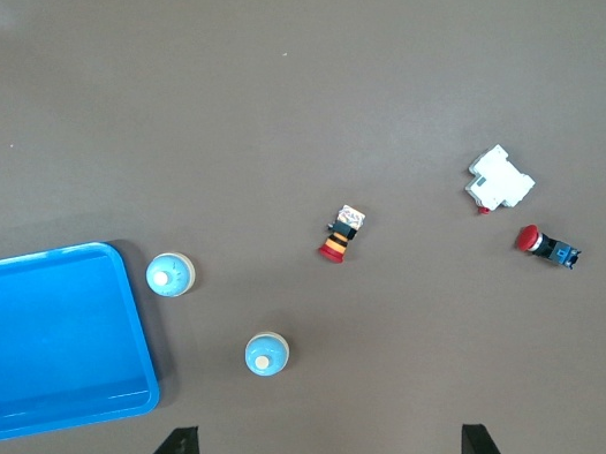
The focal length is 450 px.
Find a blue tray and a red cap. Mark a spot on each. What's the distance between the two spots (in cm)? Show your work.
Blue tray: pixel (69, 355), depth ≈ 67.4 cm
Red cap: pixel (527, 240), depth ≈ 61.1 cm
Difference in the image plane ≈ 69.4 cm
Depth difference = 67.4 - 61.1 = 6.3 cm
Total distance = √(difference in the image plane² + depth difference²) = √(69.4² + 6.3²) = 69.7 cm
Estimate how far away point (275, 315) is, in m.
0.664
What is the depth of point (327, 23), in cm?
59.3
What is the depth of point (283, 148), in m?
0.622
